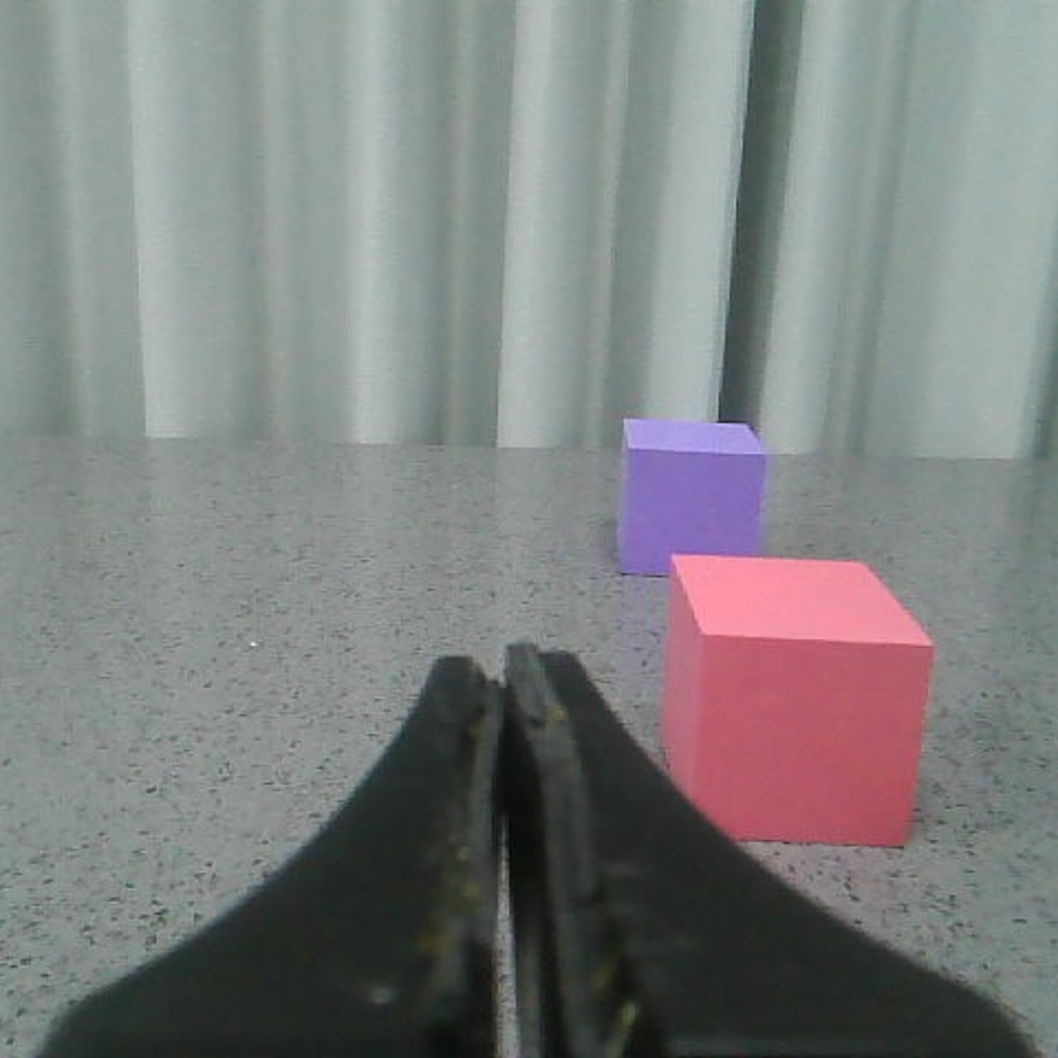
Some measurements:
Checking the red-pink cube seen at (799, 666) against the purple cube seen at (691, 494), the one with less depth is the red-pink cube.
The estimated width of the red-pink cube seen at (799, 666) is 0.075 m.
